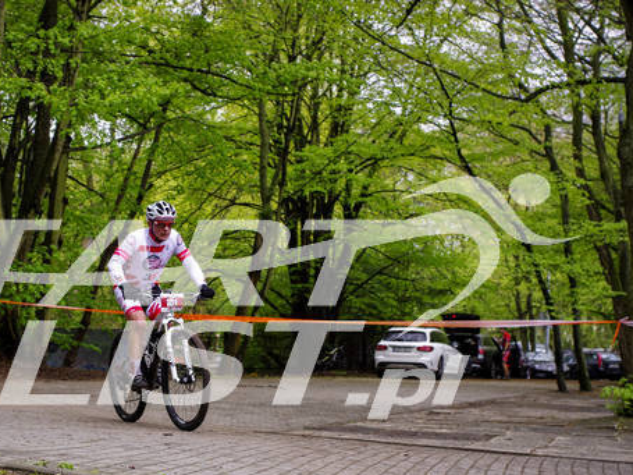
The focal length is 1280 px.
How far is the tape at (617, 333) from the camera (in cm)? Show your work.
Opposite edges: (623, 317), (611, 347)
True size ≈ 40.3 cm
Size in pixels = √((623 - 611)² + (347 - 317)²) = 32 px
Depth = focal length × true size / size in pixels = 1280 × 40.3 / 32 = 1612.0 cm
